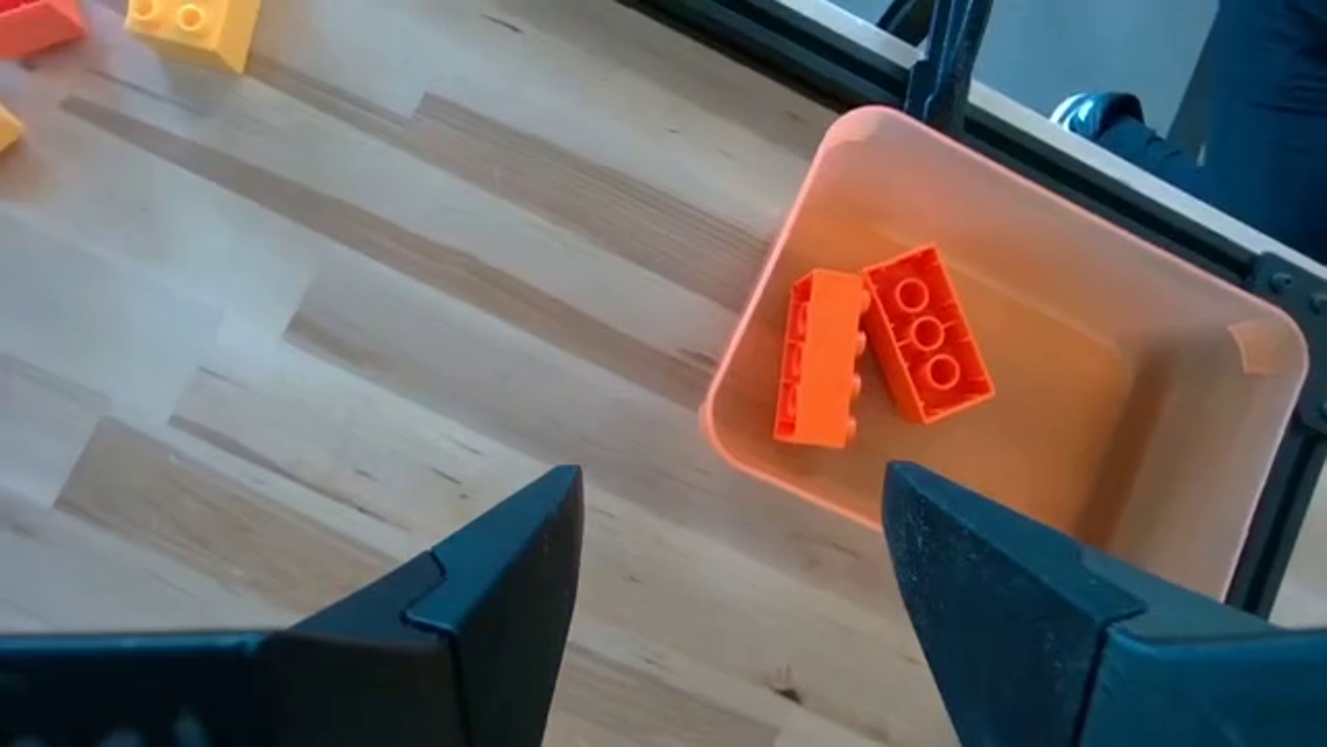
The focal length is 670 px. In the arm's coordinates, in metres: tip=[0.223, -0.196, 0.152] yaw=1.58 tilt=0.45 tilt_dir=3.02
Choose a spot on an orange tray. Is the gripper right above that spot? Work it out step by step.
Orange tray: at (1162, 478)
Where the gripper would land: (676, 453)
Error right in the picture ≈ 0.196 m
Error up in the picture ≈ -0.009 m
Picture right, in the arm's axes = (cos(yaw), sin(yaw)) = (cos(1.58), sin(1.58)) = (-0.009, 1.000)
Picture up, in the arm's axes = (-sin(yaw), cos(yaw)) = (-1.000, -0.009)
Move = error right × picture right + error up × picture up = 0.196 × (-0.009, 1.000) + (-0.009) × (-1.000, -0.009) = (0.007, 0.196) m
Target = tip + move = (0.223, -0.196) + (0.007, 0.196) = (0.230, 0.000) m
Length of the move = √(0.007² + 0.196²) = 0.196 m
Lined up (within 0.02 m)? 0.196 ≥ 0.02, so no
